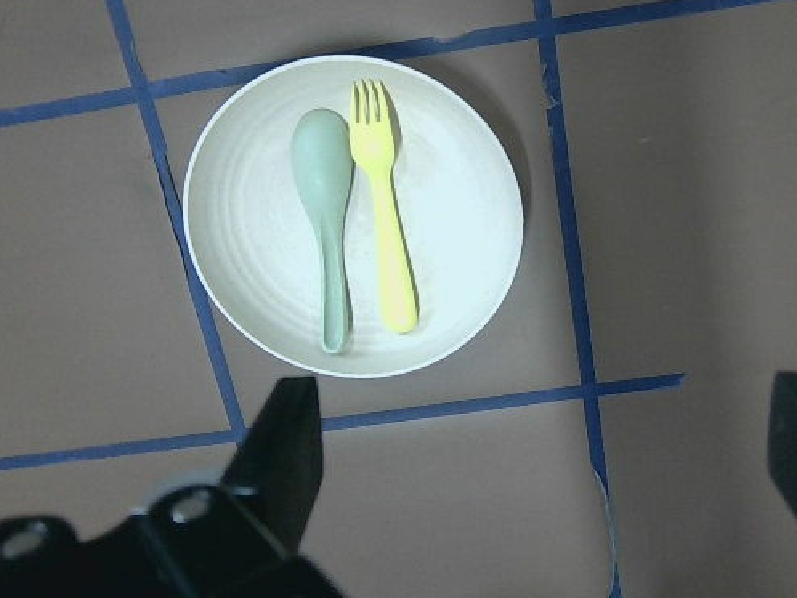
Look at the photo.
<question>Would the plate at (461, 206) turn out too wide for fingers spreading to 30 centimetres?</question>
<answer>No</answer>
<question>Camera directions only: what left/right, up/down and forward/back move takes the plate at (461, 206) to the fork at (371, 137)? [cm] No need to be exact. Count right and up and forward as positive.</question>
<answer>(-5, 4, -3)</answer>
